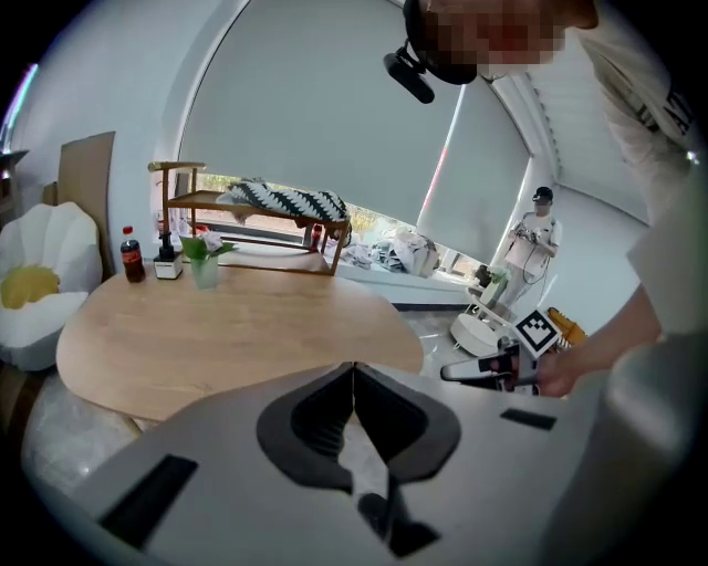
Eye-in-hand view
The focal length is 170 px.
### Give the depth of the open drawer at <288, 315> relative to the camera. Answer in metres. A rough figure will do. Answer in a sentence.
I'd need a view that shows the open drawer, and this one doesn't.

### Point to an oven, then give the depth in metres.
I don't see any oven in this image.

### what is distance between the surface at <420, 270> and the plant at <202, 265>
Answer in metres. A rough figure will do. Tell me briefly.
1.36 m or so.

